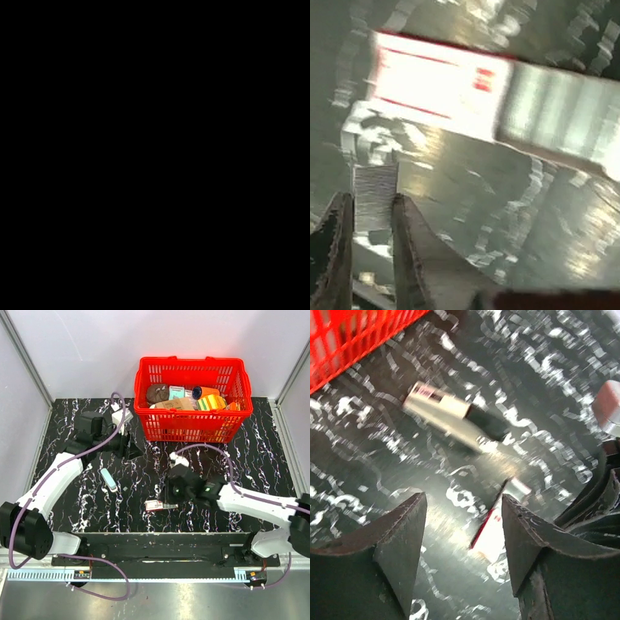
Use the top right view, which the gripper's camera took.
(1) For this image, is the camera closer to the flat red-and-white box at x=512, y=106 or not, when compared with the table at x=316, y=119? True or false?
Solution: True.
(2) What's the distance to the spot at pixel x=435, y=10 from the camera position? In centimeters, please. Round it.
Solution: 23 cm.
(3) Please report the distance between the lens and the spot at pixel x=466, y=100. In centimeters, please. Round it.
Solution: 23 cm.
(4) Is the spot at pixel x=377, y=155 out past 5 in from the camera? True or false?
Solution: True.
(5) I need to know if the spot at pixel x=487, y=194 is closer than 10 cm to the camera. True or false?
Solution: False.
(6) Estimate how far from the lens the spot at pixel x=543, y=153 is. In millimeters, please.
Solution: 230 mm.
